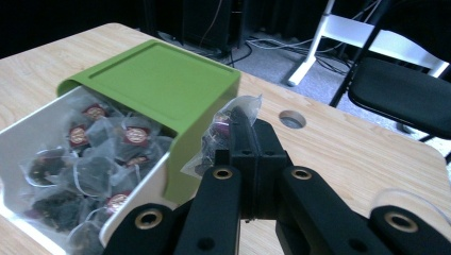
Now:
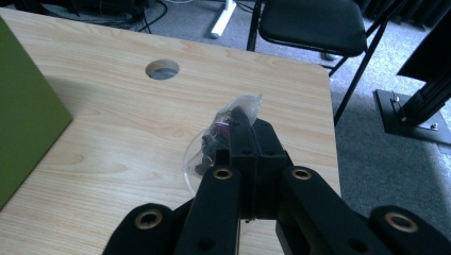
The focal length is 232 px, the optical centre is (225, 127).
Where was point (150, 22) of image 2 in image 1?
[235, 60]
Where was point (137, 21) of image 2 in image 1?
[225, 57]
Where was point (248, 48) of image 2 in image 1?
[331, 104]
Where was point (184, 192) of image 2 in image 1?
hidden
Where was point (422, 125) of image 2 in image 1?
out of view
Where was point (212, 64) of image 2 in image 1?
[333, 124]
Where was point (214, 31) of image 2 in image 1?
[291, 79]
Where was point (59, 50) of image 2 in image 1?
hidden
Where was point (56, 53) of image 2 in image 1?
hidden
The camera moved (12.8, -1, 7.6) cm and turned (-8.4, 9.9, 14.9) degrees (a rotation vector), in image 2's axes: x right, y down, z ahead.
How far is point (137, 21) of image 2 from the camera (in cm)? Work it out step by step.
In image 1: (225, 57)
Lens distortion: small
Without the rotation = (225, 57) rotated by (8.4, -9.9, -14.9) degrees = (159, 24)
Disparity in x = 159 − 137 = 22 px
Pixels from centre = 159 − 225 = -66 px
Depth = (focal length × move right − pixels from centre × move ahead) / disparity = (232 × 12.8 − (-66) × 7.6) / 22 = (2969.6 − (-501.6)) / 22 = 3471.2 / 22 = 157.8 cm
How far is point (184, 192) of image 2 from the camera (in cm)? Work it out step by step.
In image 1: hidden, so can't triangulate
Depth by eye ≈ 23.1 cm
